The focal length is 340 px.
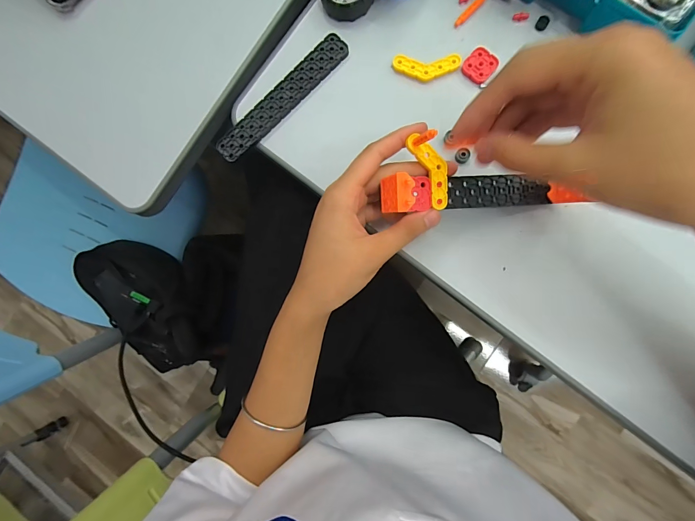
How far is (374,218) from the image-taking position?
0.290 m

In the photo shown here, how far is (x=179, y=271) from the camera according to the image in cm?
58.0

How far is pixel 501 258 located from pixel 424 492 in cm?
20.3

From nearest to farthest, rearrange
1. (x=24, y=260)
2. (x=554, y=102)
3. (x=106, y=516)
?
(x=554, y=102), (x=106, y=516), (x=24, y=260)

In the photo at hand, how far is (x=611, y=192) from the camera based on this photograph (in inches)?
6.05

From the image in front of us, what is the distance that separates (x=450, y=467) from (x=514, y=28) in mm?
394

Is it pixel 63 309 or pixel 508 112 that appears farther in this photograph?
pixel 63 309

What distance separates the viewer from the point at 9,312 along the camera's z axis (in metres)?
1.058

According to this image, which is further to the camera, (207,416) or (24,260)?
(24,260)

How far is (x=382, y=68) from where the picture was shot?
12.04 inches

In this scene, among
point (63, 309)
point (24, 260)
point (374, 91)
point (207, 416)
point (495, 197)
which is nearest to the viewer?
point (495, 197)

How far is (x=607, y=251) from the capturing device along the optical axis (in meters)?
0.274

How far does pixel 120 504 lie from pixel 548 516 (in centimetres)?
43.4

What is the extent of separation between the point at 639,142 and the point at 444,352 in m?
0.344

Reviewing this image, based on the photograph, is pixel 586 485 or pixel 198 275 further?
pixel 586 485

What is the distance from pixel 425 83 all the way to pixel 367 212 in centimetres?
12.9

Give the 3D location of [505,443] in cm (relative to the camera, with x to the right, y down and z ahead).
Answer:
(39.5, 45.6, 84.4)

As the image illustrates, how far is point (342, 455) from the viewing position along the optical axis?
11.94 inches

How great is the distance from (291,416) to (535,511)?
0.661 feet

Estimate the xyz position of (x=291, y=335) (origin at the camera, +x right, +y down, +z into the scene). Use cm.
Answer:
(-4.4, 5.9, 26.6)

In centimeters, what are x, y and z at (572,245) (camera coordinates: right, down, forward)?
(18.5, -1.2, 27.8)

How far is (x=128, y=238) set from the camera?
64.3 cm

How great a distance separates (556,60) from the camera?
0.514ft
